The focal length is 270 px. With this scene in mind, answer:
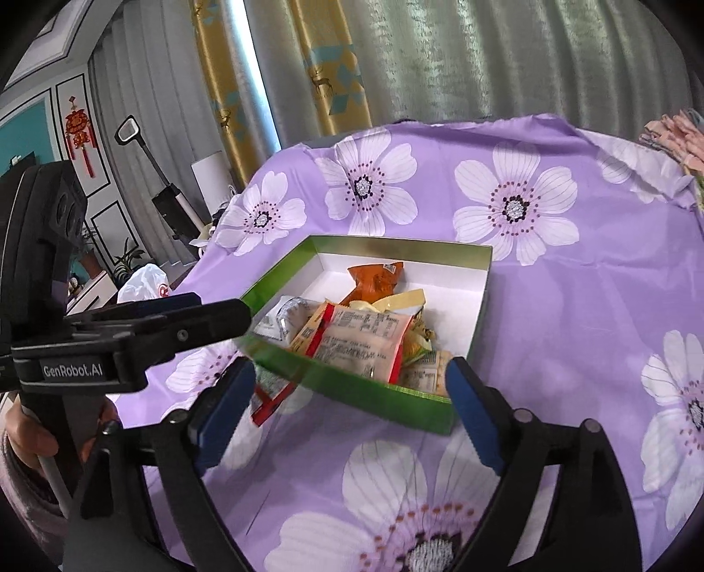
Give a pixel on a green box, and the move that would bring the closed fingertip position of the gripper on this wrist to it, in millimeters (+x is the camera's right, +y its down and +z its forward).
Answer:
(374, 394), offset (15, 47, 71)

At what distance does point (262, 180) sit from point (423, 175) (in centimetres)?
42.2

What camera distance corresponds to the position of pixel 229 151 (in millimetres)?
1091

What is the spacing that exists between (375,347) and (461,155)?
396mm

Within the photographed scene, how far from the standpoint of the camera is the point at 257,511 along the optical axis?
0.551 feet

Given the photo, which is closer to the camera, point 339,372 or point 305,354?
point 339,372

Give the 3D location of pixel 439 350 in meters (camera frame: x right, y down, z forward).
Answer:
(0.093, 0.068, 0.276)

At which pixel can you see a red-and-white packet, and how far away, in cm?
(269, 396), 27.3 cm

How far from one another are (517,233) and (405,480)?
1.344ft

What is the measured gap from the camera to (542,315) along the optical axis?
10.22 inches

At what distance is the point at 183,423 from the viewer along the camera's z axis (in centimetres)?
6.6

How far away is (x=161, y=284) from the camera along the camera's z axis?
73.8 centimetres

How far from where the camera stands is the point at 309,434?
0.23 metres

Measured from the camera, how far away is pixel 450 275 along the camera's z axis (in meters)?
0.34

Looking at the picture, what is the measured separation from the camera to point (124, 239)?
5.691 ft

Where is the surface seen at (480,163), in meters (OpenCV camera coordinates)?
(0.228, -0.224, 0.410)

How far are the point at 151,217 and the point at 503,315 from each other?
2.35 meters

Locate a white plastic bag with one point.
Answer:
[141, 282]

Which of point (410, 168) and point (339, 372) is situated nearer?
point (339, 372)

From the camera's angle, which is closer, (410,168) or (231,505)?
(231,505)
